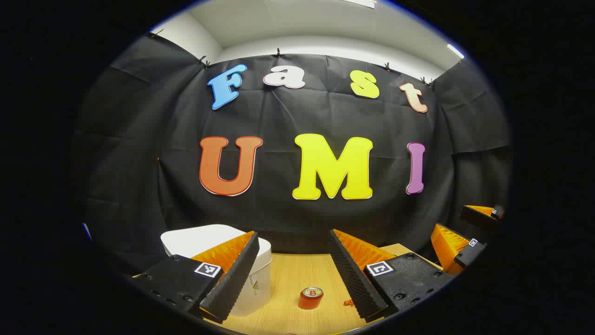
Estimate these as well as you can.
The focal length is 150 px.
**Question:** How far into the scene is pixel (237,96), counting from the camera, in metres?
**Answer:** Around 0.650 m.

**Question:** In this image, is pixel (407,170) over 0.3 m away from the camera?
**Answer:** Yes.

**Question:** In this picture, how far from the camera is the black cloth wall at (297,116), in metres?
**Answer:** Around 0.645 m.

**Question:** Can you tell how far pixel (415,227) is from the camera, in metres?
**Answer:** Around 0.603 m.

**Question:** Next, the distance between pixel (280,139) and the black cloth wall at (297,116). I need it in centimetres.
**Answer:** Around 15.6 cm.

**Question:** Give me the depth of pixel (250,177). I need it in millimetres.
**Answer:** Around 589 mm.

